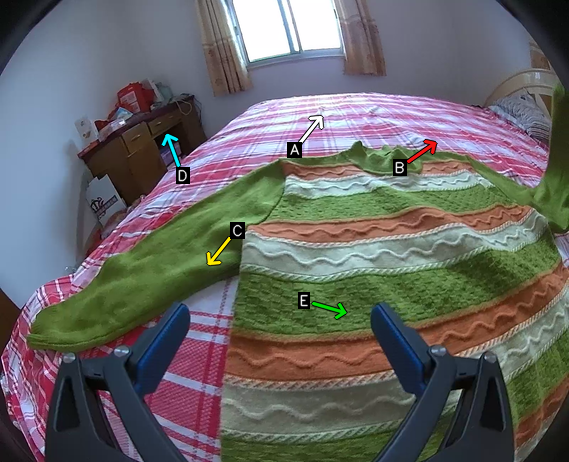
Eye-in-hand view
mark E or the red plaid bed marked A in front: mark E
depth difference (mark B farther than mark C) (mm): 139
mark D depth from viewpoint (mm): 1676
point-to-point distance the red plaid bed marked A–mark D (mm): 1729
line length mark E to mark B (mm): 418
